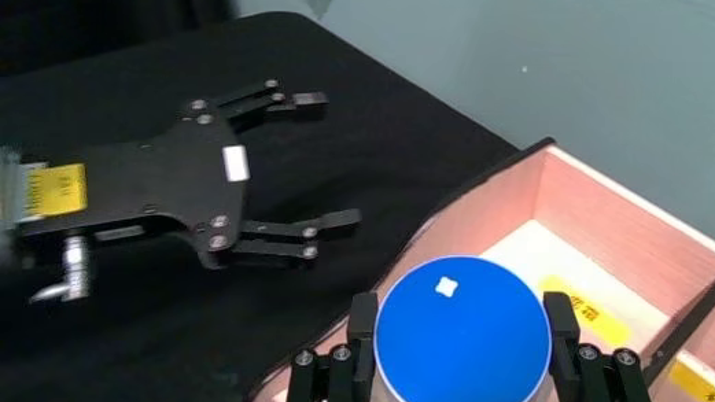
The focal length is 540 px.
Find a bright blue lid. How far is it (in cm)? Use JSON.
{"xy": [461, 328], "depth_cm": 14.5}
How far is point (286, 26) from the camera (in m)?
0.72
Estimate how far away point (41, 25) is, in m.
0.78
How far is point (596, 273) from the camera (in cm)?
29.4
